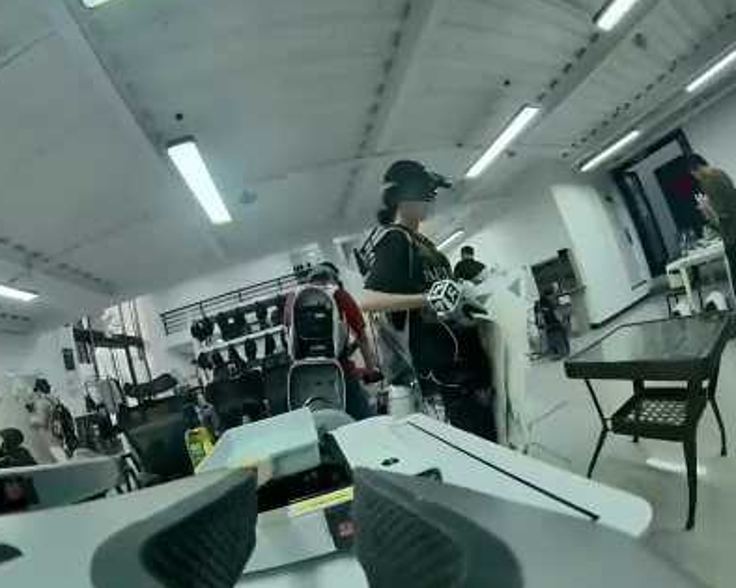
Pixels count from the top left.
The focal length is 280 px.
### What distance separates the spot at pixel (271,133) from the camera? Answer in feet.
7.1 feet

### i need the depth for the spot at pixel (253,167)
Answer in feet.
8.0 feet

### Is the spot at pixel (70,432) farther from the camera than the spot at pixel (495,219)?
no

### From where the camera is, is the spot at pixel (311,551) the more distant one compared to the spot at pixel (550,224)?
no

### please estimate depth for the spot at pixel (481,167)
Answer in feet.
10.2 feet

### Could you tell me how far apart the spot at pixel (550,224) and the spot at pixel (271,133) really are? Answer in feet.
12.9 feet

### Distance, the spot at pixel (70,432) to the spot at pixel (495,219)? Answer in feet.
22.6 feet

